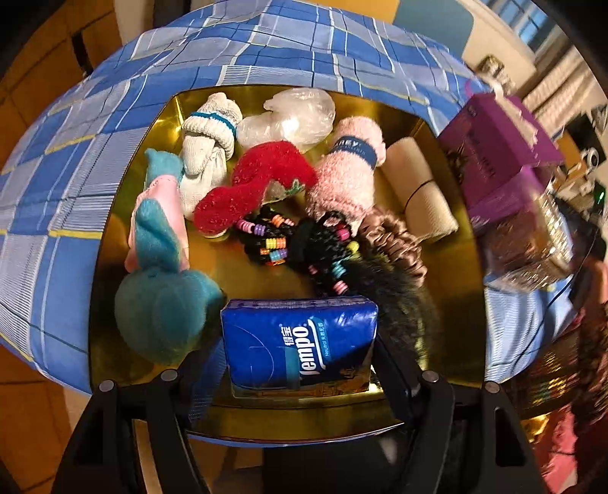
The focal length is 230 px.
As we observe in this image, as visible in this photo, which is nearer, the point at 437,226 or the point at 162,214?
the point at 162,214

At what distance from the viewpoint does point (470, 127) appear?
14.3cm

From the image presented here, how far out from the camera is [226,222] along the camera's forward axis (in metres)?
0.147

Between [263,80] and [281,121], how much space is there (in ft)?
0.556

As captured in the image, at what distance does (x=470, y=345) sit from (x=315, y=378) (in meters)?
0.137

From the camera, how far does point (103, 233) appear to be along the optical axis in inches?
4.55

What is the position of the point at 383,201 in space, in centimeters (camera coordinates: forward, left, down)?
(20.9, -8.2, -6.2)

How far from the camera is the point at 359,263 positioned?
15.3 cm

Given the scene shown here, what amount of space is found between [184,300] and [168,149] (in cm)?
17.1

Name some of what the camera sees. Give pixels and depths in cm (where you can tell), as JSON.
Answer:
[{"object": "clear plastic bag", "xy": [293, 118]}, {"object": "red sock", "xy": [251, 187], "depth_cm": 13.6}, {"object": "pink sock", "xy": [345, 171], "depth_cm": 15.7}, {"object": "teal plush", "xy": [163, 288], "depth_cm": 10.4}, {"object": "white sock", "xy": [206, 148], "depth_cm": 15.6}, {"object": "purple box", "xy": [498, 152]}]

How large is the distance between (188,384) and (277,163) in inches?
5.20

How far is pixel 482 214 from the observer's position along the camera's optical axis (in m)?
0.160

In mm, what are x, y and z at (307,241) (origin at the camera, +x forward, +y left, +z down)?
(148, -5, -16)

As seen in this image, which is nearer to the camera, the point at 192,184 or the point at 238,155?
the point at 192,184

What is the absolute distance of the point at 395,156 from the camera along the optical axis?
0.195 metres

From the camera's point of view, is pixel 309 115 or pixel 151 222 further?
pixel 309 115

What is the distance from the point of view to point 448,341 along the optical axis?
16.7 centimetres

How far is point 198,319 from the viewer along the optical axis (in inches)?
4.46
